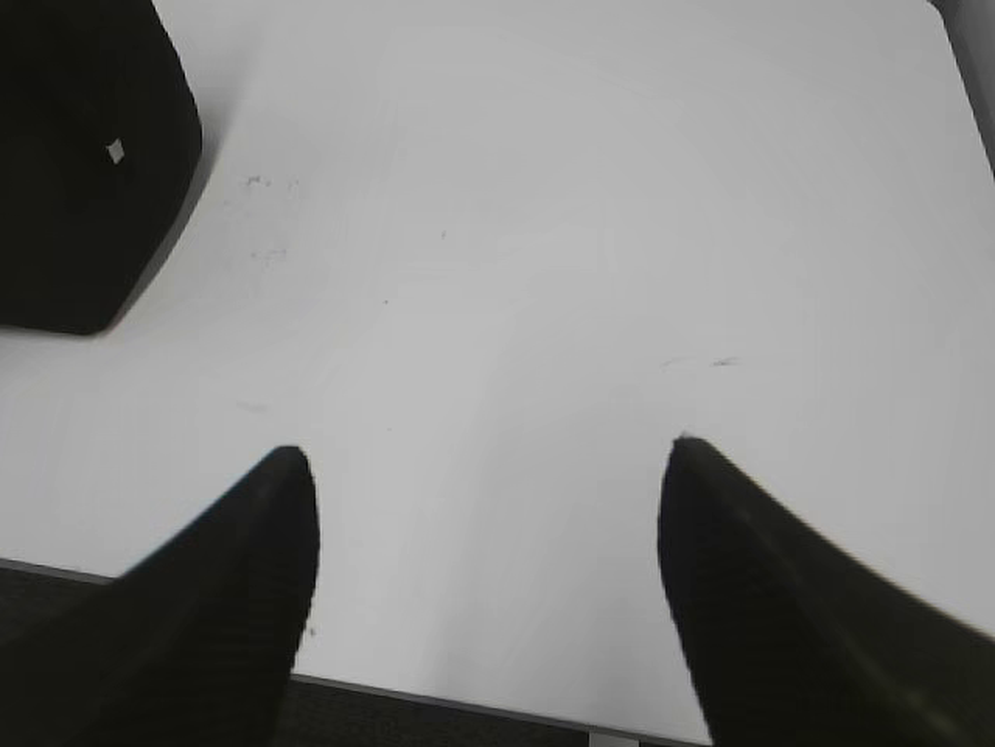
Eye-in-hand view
1. In the robot's wrist image, does the tool tip move up or down to aim at the bag at column 101, row 139?
Up.
2. Along the direction of approach, how far does the bag at column 101, row 139 lie ahead of the tips (cm)?
25.8 centimetres.
3. Right or left: which way to slide the gripper toward the bag at column 101, row 139?
Left.
